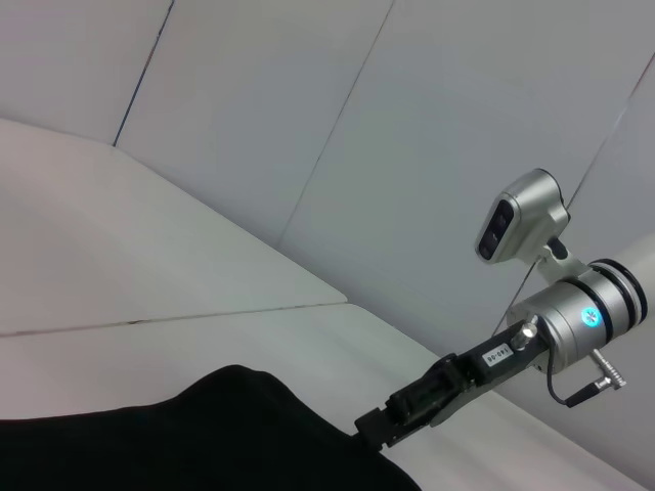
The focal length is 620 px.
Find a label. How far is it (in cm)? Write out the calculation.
Position in the image: (498, 353)
Edge pixels: (485, 362), (509, 348)
Apparent size = sqrt((509 - 485)^2 + (362 - 348)^2) = 28 px
Real size ≈ 2.2 cm
Depth = focal length * real size / apparent size = 620 * 2.2 / 28 = 48.7 cm
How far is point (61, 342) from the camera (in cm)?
45.7
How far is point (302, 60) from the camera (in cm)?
98.1
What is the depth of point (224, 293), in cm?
70.9
